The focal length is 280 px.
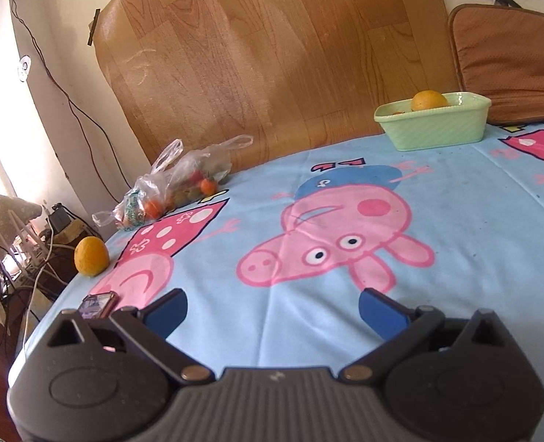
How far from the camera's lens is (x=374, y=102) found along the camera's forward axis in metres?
0.465

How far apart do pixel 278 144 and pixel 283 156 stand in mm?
32

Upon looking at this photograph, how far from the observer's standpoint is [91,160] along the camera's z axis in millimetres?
617

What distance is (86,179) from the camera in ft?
1.972

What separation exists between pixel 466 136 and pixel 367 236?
21.8 centimetres

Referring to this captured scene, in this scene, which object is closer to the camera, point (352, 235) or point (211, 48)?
point (352, 235)

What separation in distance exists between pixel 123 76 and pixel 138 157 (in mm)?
217

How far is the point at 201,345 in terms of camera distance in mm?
173

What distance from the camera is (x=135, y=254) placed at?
369 millimetres

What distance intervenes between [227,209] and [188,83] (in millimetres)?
332

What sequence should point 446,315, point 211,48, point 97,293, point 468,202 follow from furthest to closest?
point 211,48, point 97,293, point 468,202, point 446,315

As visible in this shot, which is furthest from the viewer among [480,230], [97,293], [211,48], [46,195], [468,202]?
[46,195]

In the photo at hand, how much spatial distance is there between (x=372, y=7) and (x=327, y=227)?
41.6 centimetres

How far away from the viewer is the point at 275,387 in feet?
0.173

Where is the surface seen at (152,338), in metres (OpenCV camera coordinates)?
(-0.037, 0.036, 0.073)

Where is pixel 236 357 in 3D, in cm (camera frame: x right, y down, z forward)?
(-2.3, 8.5, 15.6)

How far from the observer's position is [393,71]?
420 millimetres

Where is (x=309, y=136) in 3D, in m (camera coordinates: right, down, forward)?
(0.073, -0.167, 0.519)

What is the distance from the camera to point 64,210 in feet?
1.787

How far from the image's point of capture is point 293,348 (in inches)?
5.79

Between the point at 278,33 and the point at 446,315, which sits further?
the point at 278,33

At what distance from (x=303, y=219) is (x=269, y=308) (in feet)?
0.369
